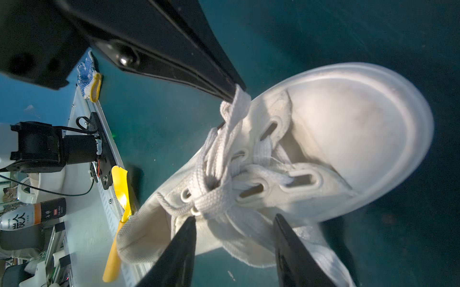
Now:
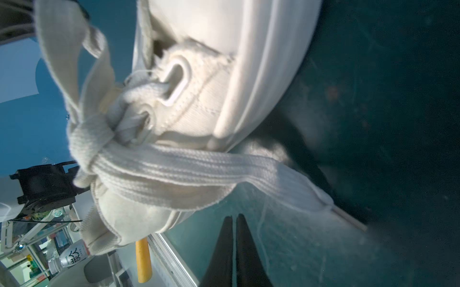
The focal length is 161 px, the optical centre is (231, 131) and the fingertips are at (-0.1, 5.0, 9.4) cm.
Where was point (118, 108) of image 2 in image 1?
[237, 170]
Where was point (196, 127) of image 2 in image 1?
[297, 213]
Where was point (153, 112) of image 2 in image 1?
[267, 189]
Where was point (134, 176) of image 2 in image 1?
[242, 236]
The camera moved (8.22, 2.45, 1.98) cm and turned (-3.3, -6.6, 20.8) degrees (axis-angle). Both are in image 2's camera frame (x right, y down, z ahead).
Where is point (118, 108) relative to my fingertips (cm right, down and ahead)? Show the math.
In image 1: (237, 170)
Lens distortion: small
With the camera's turn undone = (237, 170) rotated by (3.3, 6.6, -20.8) degrees = (267, 153)
Disparity in x = 267 - 118 = 149 px
Pixels from centre = 267 - 231 = 36 px
Depth = (focal length * move right - pixels from centre * move ahead) / disparity = (161 * 8.22 - 36 * 1.98) / 149 = (1323.42 - 71.28) / 149 = 1252.14 / 149 = 8.4 cm
Right of the camera = (x - centre x) * depth / focal length = (118 - 231) * 8.4 / 161 = -5.9 cm
Down from the camera = (y - centre y) * depth / focal length = (108 - 131) * 8.4 / 161 = -1.2 cm
Offset = (right, down, depth) - fingertips = (-5.9, -1.2, 8.4) - (-0.1, 5.0, 9.4) = (-5.8, -6.2, -1.0) cm
Is that point where the fingertips would close? no
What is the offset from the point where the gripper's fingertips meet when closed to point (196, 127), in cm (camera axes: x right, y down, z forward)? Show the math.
In image 1: (297, 213)
Lens distortion: small
With the camera's turn undone = (297, 213) rotated by (3.3, 6.6, -20.8) degrees = (343, 174)
Disparity in x = 343 - 196 = 147 px
Pixels from centre = 343 - 231 = 112 px
Depth = (focal length * move right - pixels from centre * move ahead) / disparity = (161 * 8.22 - 112 * 1.98) / 147 = (1323.42 - 221.76) / 147 = 1101.66 / 147 = 7.5 cm
Right of the camera = (x - centre x) * depth / focal length = (196 - 231) * 7.5 / 161 = -1.6 cm
Down from the camera = (y - centre y) * depth / focal length = (127 - 131) * 7.5 / 161 = -0.2 cm
Offset = (right, down, depth) - fingertips = (-1.6, -0.2, 7.5) - (-0.1, 5.0, 9.4) = (-1.5, -5.2, -1.9) cm
Is that point where the fingertips would close? no
